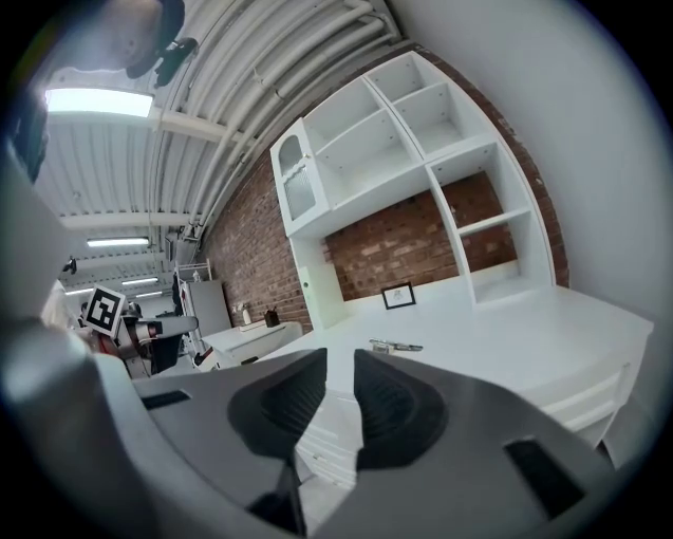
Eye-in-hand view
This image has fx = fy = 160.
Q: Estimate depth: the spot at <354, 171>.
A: approx. 832 millimeters
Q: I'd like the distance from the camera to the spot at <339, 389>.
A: approx. 282 millimeters
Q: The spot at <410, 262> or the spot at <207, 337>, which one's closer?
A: the spot at <410, 262>
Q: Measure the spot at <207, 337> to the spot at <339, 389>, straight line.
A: approx. 2027 millimeters
